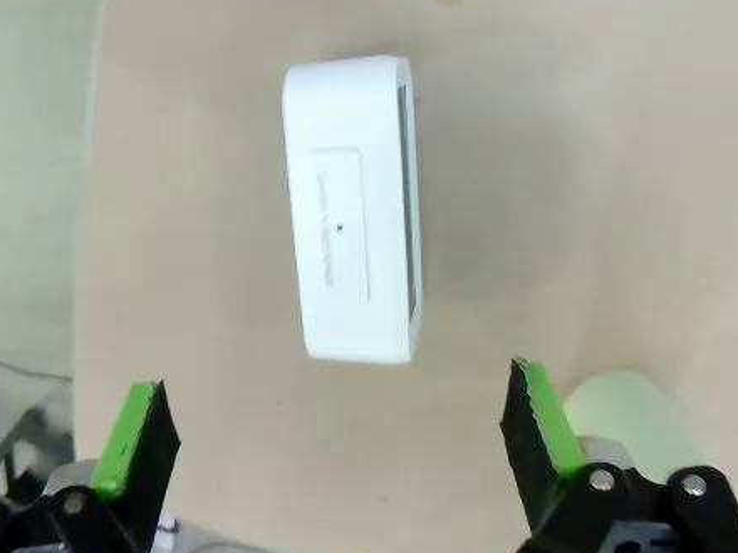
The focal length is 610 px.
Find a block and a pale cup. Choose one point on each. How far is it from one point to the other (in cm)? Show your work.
Block: at (358, 206), depth ≈ 24.5 cm
Pale cup: at (618, 403), depth ≈ 28.4 cm
Difference across the image ≈ 18.3 cm
Depth difference = 28.4 − 24.5 = 3.9 cm
Total distance = √(difference across the image² + depth difference²) = √(18.3² + 3.9²) = 18.7 cm
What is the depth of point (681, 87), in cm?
26.1
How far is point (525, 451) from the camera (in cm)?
12.0
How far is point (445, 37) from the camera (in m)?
0.29
